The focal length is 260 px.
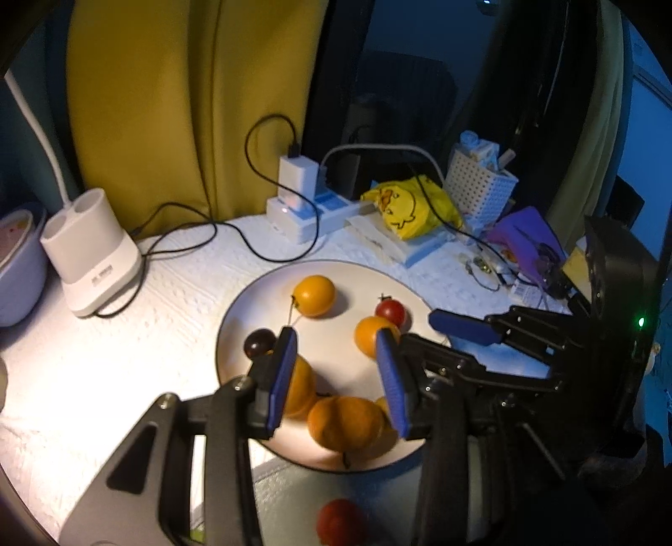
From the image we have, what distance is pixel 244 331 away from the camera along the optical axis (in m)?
0.178

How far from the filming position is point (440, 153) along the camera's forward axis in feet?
1.774

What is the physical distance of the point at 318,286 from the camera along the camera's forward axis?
0.202 m

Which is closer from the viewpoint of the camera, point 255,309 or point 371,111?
point 255,309

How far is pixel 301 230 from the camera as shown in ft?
0.918

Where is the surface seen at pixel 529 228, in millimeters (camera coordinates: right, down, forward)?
(357, -78, 365)

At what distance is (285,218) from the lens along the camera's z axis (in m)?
0.289

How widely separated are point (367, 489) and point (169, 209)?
33.7 cm

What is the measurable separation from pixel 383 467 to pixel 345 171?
1.015ft

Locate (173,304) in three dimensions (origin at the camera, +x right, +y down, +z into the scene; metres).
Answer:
(-0.145, 0.030, 0.198)

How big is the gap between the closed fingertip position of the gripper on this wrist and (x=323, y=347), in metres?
0.070

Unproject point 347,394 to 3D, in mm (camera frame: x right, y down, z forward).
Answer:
(10, 89, 170)

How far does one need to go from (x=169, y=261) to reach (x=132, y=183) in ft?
0.322

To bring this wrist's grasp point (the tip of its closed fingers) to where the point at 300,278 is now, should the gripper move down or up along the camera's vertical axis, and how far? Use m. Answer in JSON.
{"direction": "up", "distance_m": 0.028}

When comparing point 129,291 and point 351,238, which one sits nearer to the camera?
point 129,291

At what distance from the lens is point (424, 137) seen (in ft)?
1.653

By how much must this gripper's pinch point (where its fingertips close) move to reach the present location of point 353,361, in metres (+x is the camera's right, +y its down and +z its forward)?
(0.015, 0.036, 0.061)

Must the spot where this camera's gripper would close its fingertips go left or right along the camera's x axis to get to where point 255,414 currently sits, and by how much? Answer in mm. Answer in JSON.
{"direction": "left", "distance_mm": 24}

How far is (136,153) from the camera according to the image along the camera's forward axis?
17.9cm

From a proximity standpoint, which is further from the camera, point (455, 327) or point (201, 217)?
point (201, 217)

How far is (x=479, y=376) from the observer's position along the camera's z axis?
0.363 ft

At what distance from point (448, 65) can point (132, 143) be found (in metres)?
0.589

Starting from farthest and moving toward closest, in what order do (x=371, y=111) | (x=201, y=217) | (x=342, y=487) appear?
1. (x=371, y=111)
2. (x=201, y=217)
3. (x=342, y=487)

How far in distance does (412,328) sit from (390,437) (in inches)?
3.96

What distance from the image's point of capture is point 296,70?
190 mm

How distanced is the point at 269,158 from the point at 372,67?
9.46 inches

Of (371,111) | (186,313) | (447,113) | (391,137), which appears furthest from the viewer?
(447,113)
